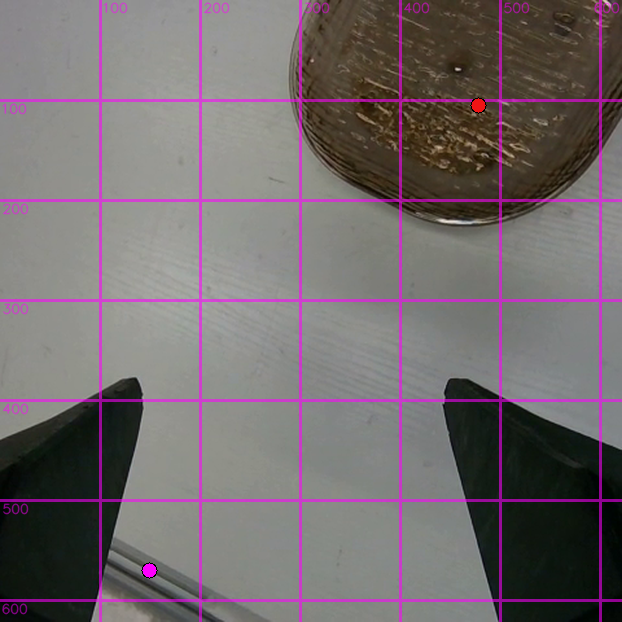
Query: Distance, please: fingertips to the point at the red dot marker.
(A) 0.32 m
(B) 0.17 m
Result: B
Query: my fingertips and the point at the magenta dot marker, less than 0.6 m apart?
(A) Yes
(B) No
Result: A
